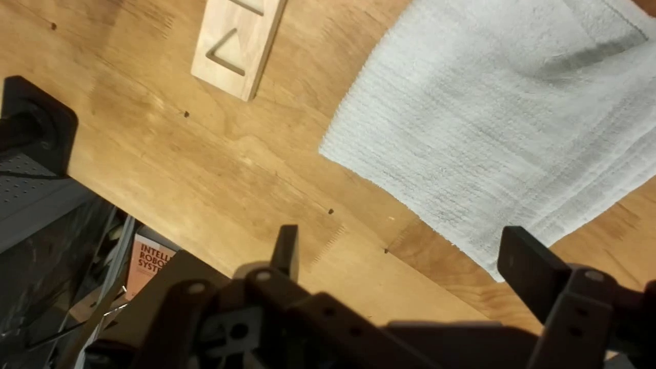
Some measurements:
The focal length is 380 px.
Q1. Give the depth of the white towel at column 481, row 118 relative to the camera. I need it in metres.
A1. 0.289

